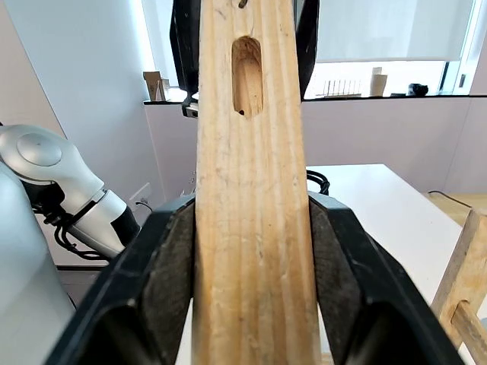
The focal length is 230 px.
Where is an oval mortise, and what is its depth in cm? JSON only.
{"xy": [248, 77], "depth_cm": 10.2}
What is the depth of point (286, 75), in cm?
9.7
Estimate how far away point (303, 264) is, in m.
0.07
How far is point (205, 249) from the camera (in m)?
0.08
